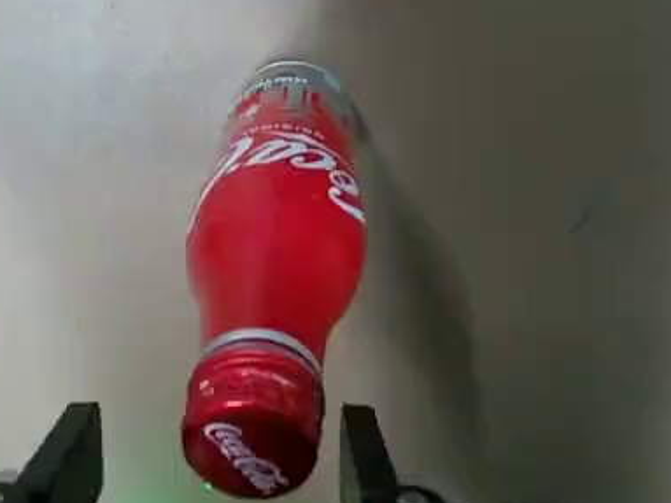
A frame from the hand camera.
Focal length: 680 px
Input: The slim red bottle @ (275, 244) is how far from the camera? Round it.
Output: 17 cm, roughly.
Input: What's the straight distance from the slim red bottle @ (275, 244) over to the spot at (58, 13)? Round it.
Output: They're about 17 cm apart.
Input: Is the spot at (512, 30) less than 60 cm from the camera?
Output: yes
